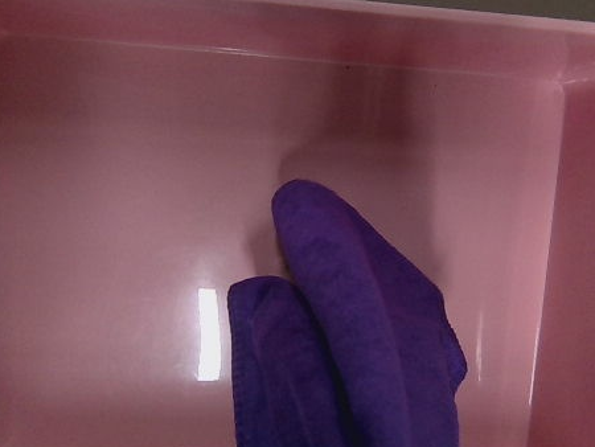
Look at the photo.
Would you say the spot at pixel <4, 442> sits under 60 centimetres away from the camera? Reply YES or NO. YES.
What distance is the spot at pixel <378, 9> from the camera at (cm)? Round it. 22 centimetres.
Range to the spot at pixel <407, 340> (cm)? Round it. 23 centimetres.
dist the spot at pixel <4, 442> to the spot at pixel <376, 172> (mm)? 248 millimetres.
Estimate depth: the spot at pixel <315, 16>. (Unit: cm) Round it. 23 centimetres.
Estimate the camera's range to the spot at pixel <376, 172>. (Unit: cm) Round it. 33 centimetres.
